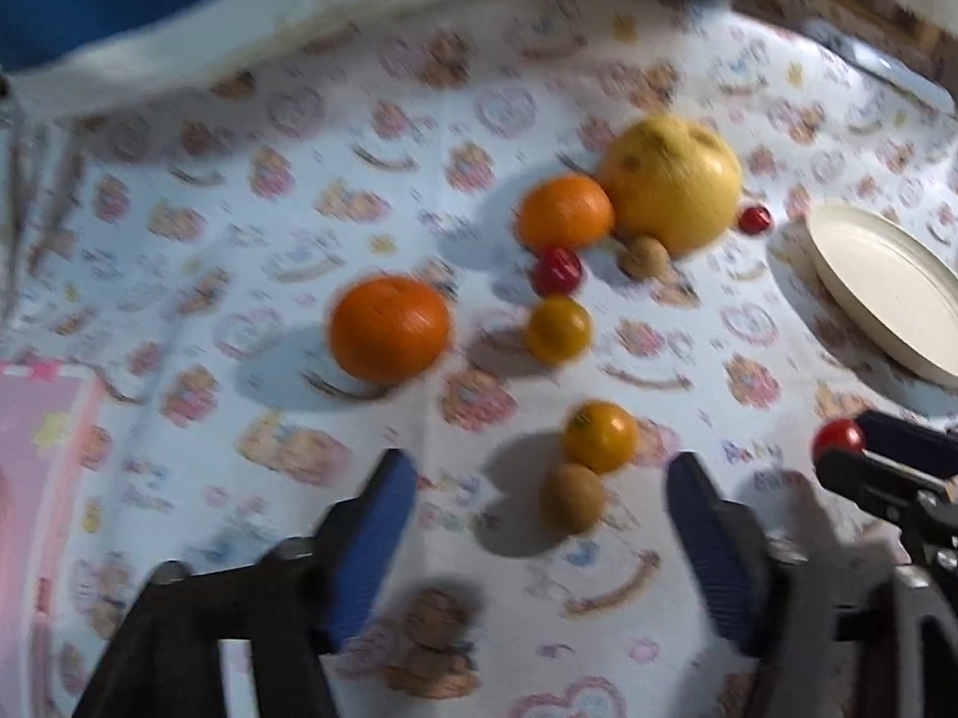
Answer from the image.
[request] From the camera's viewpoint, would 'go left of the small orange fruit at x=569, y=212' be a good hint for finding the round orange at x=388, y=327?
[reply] Yes.
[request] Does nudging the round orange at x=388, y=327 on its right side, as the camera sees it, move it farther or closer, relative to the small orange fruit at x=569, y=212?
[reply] Farther.
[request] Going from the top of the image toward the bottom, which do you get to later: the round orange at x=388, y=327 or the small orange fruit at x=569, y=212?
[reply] The round orange.
